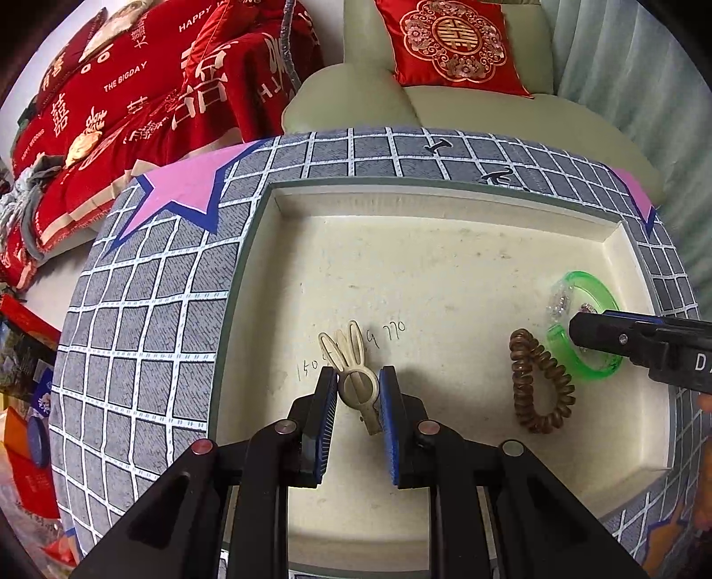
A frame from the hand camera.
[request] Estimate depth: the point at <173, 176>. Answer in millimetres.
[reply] 239 millimetres.
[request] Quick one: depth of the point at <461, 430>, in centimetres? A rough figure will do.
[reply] 12 centimetres.
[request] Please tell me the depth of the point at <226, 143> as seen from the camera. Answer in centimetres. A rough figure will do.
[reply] 55 centimetres.
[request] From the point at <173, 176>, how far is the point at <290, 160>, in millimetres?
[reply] 151 millimetres.
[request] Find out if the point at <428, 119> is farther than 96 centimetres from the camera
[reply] No.
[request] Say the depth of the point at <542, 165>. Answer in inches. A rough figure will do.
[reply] 9 inches.
